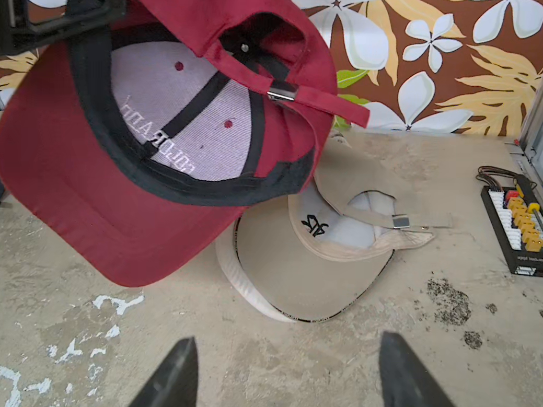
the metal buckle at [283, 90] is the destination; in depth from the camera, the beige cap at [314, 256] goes closer
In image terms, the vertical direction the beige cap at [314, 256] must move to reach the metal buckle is up.
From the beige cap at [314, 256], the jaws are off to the left as seen in the photo.
